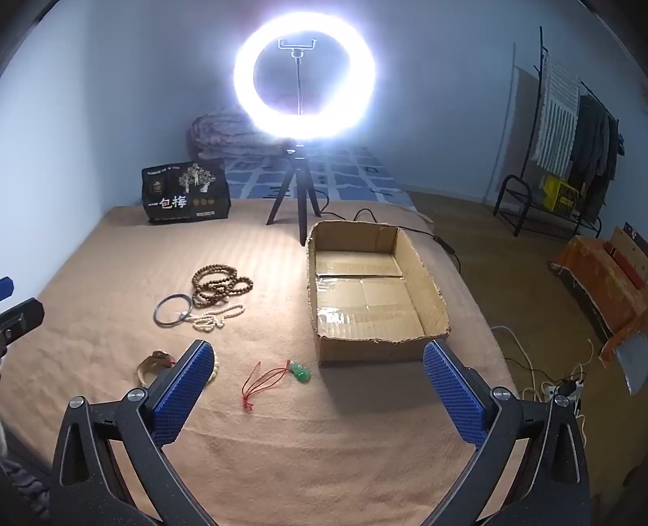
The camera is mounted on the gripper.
How far would I have to move to get from the spot at pixel (398, 65) to the spot at pixel (360, 181) in a straight line in inches? Use a full sentence.
=> The 3D distance between the spot at pixel (398, 65) and the spot at pixel (360, 181) comes to 44.4 inches.
Report the depth value at the spot at pixel (257, 361). (Unit: inches) Use a full sentence.
=> As far as I can tell, the spot at pixel (257, 361) is 11.5 inches from the camera.
is the spot at pixel (303, 418) closer than 4 inches to the camera
Return a boolean.
=> False
Estimate the real-world distance between the spot at pixel (116, 253) and the spot at pixel (276, 119). (Unit: inches) Reply in plain English.
=> Straight-line distance, the spot at pixel (116, 253) to the spot at pixel (276, 119): 18.6 inches.
Pick the nearer of the spot at pixel (360, 181) and the spot at pixel (422, 363). Use a full sentence.
=> The nearer to the camera, of the spot at pixel (360, 181) and the spot at pixel (422, 363), is the spot at pixel (422, 363).
